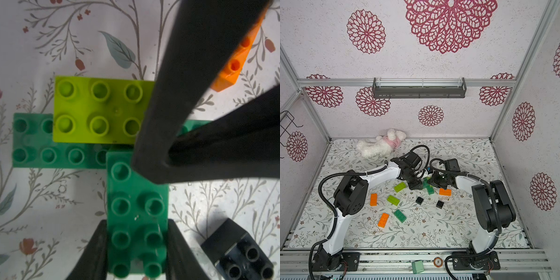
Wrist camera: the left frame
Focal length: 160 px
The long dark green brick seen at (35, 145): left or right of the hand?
left
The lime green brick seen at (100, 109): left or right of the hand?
left
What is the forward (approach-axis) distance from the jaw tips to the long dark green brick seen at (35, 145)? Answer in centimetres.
2.1 centimetres
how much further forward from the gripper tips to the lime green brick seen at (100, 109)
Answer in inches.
0.5 inches
